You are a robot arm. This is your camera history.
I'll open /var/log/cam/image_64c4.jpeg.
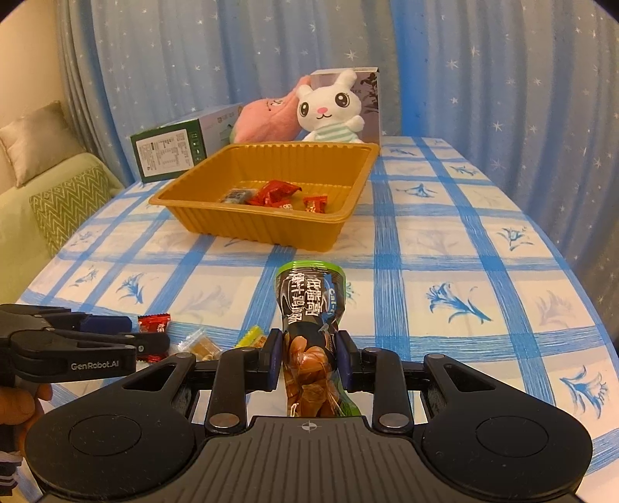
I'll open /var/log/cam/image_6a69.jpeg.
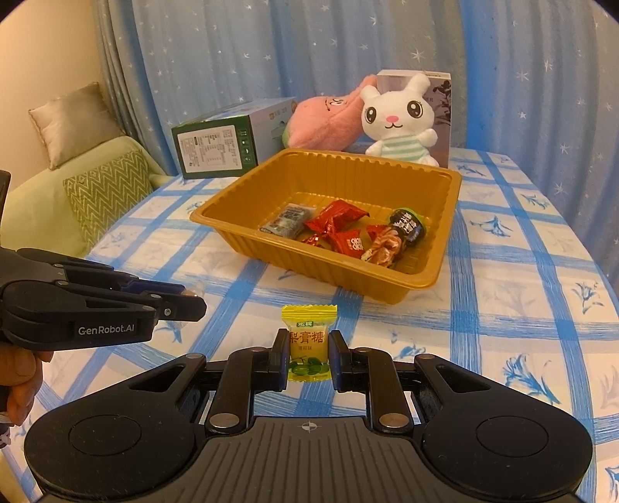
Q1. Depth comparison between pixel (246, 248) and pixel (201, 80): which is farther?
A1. Pixel (201, 80).

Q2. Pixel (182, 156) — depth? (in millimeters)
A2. 564mm.

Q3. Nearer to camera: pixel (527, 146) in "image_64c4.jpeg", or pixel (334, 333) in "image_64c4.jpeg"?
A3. Pixel (334, 333) in "image_64c4.jpeg".

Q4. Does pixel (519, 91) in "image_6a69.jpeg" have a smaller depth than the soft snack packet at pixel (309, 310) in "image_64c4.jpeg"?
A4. Nope.

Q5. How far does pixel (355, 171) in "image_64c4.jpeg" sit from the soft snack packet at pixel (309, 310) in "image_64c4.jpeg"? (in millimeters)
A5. 321mm.

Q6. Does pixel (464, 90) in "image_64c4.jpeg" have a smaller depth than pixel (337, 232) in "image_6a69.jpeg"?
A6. Nope.

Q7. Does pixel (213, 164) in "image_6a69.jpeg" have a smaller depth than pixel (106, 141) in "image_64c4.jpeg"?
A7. Yep.

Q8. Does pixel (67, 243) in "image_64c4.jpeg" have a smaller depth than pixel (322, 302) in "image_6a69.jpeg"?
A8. Nope.

